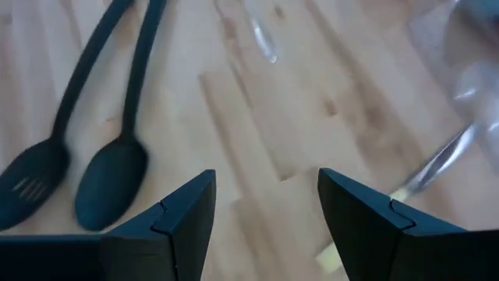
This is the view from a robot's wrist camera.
[request] what in-plane offset gets the end effector aligned with the black spoon handle near x=94, y=41 in the wrist cam view
(Unit: cm)
[reply] 20.0 to the left, then 5.8 up
[request] I need the approach-axis distance from the fingertips to the long black spoon near x=115, y=172. (Unit: cm) Just the number.
[reply] 13.6
[request] is the long black spoon near x=115, y=172 more right than the gripper fingers
True or false?
[reply] False.
